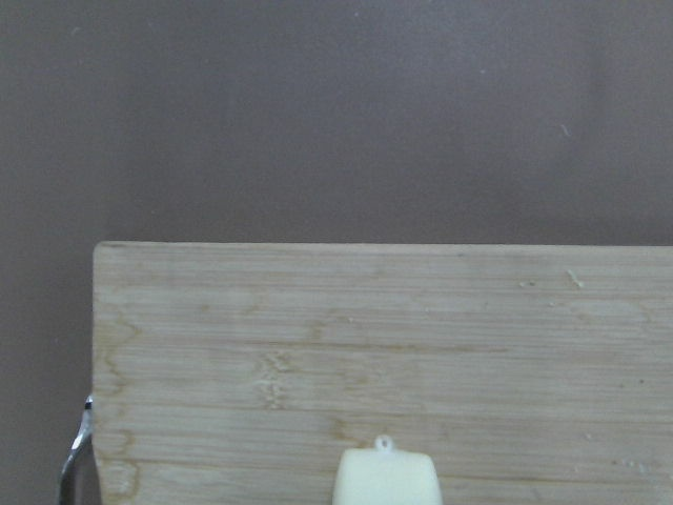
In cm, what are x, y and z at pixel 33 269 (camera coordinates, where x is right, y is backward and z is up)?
(-13.4, -21.4, -0.8)

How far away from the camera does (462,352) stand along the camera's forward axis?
18.2 centimetres

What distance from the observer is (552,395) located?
180mm

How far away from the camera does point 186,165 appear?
210 mm

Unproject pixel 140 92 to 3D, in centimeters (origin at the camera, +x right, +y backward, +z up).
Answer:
(-8.6, -21.1, 6.9)

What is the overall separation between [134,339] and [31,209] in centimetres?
8.0

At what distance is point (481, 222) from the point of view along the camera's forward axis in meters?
0.200

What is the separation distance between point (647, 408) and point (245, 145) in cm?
18.7

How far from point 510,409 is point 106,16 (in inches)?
9.20

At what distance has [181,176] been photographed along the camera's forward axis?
21.0 cm

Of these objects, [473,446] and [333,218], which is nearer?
[473,446]

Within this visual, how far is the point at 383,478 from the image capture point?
0.152 m

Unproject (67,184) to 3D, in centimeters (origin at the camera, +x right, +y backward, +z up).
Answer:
(-11.8, -21.3, 2.9)

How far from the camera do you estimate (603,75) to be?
0.197 m

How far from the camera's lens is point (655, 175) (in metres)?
0.195

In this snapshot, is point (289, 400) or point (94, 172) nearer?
point (289, 400)

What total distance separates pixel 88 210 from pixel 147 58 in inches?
2.80

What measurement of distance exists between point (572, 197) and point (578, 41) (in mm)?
64

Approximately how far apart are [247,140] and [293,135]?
2.0 cm

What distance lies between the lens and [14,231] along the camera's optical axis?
0.215 metres
